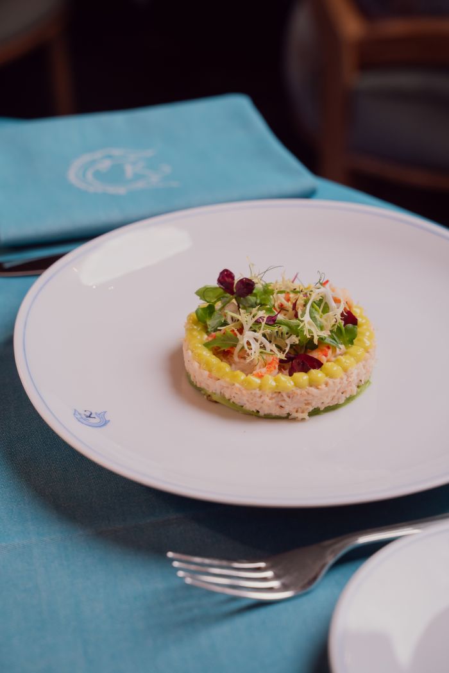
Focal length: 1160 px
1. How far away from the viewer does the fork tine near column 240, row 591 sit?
Looking through the camera, the fork tine near column 240, row 591 is about 0.510 meters away.
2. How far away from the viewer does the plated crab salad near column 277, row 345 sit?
Looking through the camera, the plated crab salad near column 277, row 345 is about 0.638 meters away.
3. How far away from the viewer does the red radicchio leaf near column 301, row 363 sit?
Looking through the camera, the red radicchio leaf near column 301, row 363 is about 0.618 meters away.
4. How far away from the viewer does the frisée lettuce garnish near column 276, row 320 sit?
Looking through the camera, the frisée lettuce garnish near column 276, row 320 is about 0.633 meters away.
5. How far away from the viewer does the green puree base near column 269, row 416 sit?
Looking through the camera, the green puree base near column 269, row 416 is about 0.607 meters away.
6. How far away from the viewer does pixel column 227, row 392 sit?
Looking through the camera, pixel column 227, row 392 is about 0.614 meters away.
